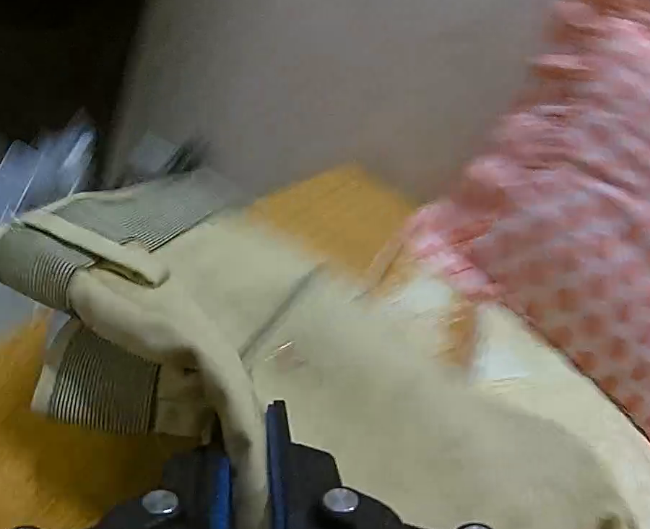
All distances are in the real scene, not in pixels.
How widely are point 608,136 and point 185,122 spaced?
60.3cm

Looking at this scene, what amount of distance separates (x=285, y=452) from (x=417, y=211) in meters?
0.451

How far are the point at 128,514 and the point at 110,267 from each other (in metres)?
0.078

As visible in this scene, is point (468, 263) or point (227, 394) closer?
point (227, 394)

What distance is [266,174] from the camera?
654 millimetres

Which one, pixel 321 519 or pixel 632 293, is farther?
pixel 632 293

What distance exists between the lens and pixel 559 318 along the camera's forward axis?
432 mm

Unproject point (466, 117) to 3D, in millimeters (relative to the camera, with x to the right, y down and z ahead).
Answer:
(185, -188, 530)

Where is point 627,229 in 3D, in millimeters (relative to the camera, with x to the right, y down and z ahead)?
(329, -46, 399)

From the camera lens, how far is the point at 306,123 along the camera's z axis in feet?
1.995

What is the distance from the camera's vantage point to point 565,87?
0.441 m

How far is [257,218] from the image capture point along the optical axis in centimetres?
36.0

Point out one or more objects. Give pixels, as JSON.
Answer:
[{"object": "beige pants", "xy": [399, 413]}, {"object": "ribbed elastic waistband", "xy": [102, 240]}]

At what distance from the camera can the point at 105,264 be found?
0.400ft

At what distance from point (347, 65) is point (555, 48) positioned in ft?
0.914

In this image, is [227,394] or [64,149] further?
[64,149]

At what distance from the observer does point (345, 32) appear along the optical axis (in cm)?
54.8

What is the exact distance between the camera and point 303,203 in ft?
1.400
